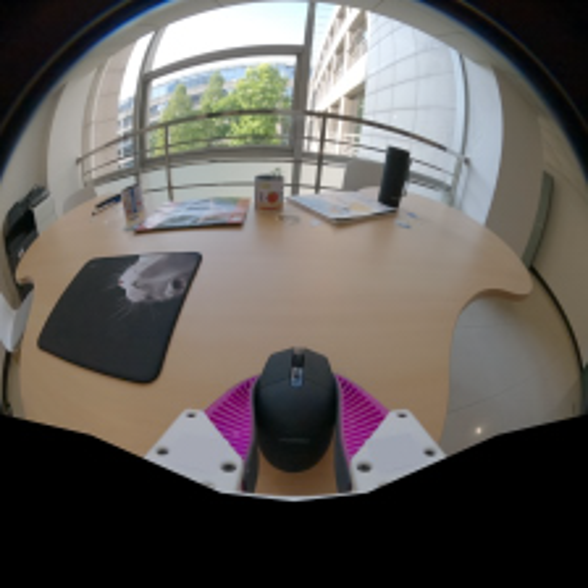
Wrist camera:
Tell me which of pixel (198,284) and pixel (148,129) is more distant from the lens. pixel (148,129)
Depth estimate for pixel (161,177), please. 1.65 m
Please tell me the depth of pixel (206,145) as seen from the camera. 1.52 m
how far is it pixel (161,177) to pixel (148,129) 0.53 m
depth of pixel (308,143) 1.55 m
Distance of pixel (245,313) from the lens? 0.28 m
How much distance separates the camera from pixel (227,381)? 0.21 m
